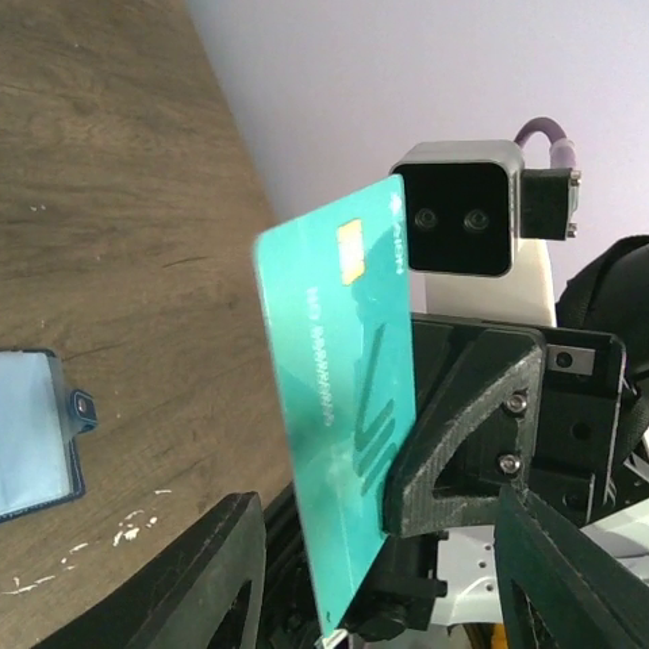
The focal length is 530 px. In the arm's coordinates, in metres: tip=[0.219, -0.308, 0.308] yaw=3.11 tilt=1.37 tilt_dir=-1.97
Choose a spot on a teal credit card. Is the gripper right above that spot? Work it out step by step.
Teal credit card: pixel (338, 406)
Spot straight below the gripper: (318, 536)
Error right in the picture ≈ -0.011 m (measured in the arm's xy plane; from this camera angle, the point appears right of the landing spot)
Error up in the picture ≈ 0.021 m
Picture right, in the arm's axes = (cos(yaw), sin(yaw)) = (cos(3.11), sin(3.11)) = (-1.000, 0.032)
Picture up, in the arm's axes = (-sin(yaw), cos(yaw)) = (-0.032, -1.000)
Move = error right × picture right + error up × picture up = -0.011 × (-1.000, 0.032) + 0.021 × (-0.032, -1.000) = (0.010, -0.021) m
Target = tip + move = (0.219, -0.308) + (0.010, -0.021) = (0.229, -0.329) m
Distance to move = √(0.010² + (-0.021)²) = 0.023 m
Lined up (within 0.02 m)? 0.023 ≥ 0.02, so no
